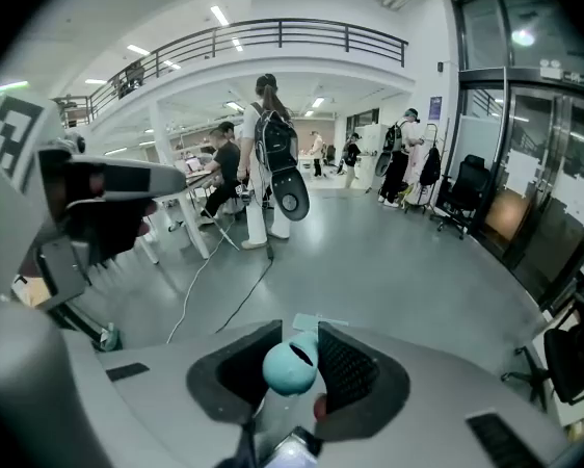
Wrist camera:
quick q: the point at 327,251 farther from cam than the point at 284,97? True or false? False
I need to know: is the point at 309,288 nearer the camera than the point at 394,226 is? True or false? True
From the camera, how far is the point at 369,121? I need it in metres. The point at 369,121 is at a depth of 4.18 m.
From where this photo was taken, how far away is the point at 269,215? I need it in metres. The estimated depth of the point at 269,215 from the camera is 2.30 m.
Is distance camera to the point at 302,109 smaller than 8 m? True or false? True
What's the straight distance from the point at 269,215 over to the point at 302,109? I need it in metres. The vector from the point at 269,215 to the point at 302,109 has a length of 4.92 m.
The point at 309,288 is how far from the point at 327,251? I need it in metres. A string stretched from the point at 327,251 to the point at 309,288 would measure 0.52 m.
